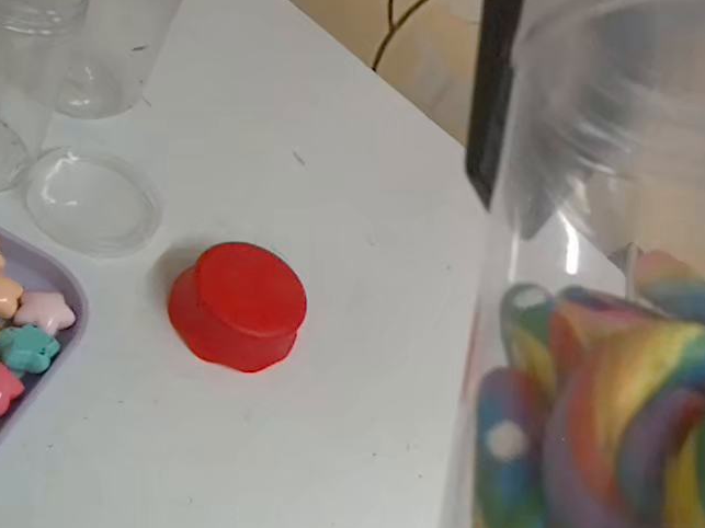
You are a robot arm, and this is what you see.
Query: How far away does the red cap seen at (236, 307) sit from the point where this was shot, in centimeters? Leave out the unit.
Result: 45.0
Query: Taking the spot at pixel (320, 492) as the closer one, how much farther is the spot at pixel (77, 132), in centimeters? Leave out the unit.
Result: 8.1
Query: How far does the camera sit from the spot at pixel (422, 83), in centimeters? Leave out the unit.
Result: 78.8
